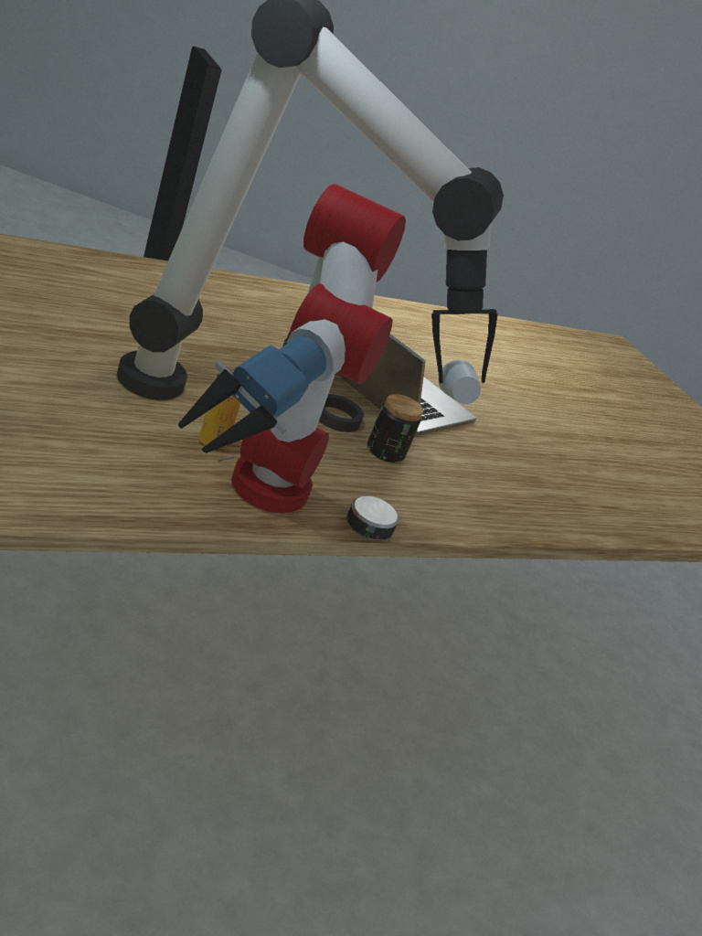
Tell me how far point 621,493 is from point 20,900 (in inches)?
56.90

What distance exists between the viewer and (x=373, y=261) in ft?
4.305

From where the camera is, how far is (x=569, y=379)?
2.500 m

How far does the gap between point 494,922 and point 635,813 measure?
1.990ft

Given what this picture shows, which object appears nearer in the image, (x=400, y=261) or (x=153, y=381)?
(x=153, y=381)

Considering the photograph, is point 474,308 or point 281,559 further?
point 281,559

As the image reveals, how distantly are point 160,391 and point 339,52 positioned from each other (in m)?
0.660

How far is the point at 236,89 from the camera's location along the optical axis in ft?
14.475

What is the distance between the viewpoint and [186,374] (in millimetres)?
1780

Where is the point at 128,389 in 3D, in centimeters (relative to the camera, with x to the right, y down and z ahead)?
(-40.6, -14.3, 172.9)

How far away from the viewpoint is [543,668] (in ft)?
9.353

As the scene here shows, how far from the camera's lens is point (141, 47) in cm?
436.6

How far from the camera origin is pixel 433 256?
4710 millimetres

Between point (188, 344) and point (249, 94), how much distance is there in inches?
24.32

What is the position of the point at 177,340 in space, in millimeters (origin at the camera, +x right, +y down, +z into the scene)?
(-306, -225, 1673)

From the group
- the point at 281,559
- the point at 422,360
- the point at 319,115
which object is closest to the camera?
the point at 422,360

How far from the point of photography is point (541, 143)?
14.401ft

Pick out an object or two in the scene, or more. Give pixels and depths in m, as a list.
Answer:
- cup (461, 382): 1.558 m
- can (372, 518): 1.586 m
